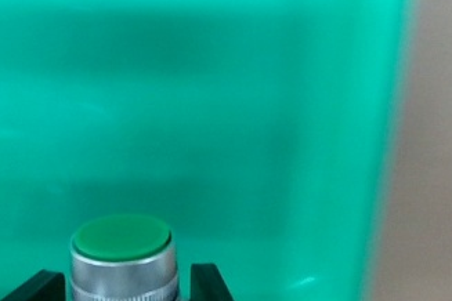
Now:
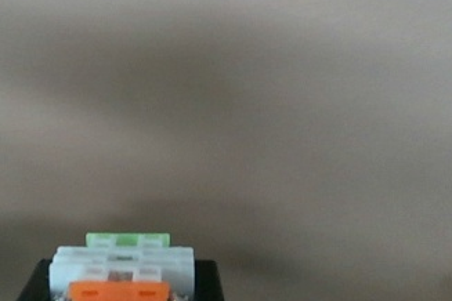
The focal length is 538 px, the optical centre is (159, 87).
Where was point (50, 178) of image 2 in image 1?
out of view
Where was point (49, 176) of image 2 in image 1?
out of view
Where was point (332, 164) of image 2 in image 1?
out of view
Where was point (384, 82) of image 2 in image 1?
out of view
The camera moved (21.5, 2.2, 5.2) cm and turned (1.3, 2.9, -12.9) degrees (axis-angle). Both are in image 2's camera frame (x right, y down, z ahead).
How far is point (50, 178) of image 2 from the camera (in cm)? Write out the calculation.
Same point in image 1: out of view, so can't triangulate
Estimated depth ~ 20.8 cm
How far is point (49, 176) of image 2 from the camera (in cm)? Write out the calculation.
Same point in image 1: out of view, so can't triangulate
Estimated depth ~ 20.8 cm
